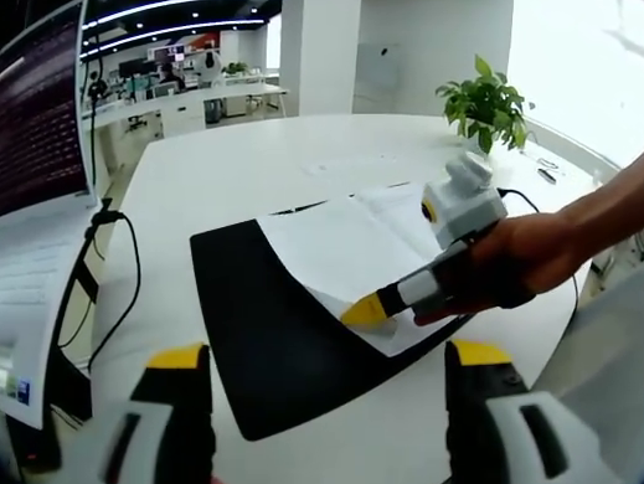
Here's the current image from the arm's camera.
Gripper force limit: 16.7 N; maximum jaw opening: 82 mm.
What depth would a depth sensor at the camera report for pixel (420,125)? Reply in plain English.
The camera is 1122 mm from pixel (420,125).

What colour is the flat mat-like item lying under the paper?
It is black.

How far into the scene is the spot seen at (263,340), counting from the camera? Reply in plain English.
261 mm or so.

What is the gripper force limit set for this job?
16.7 N

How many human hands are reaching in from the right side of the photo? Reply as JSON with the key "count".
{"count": 1}

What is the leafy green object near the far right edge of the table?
It is a plant.

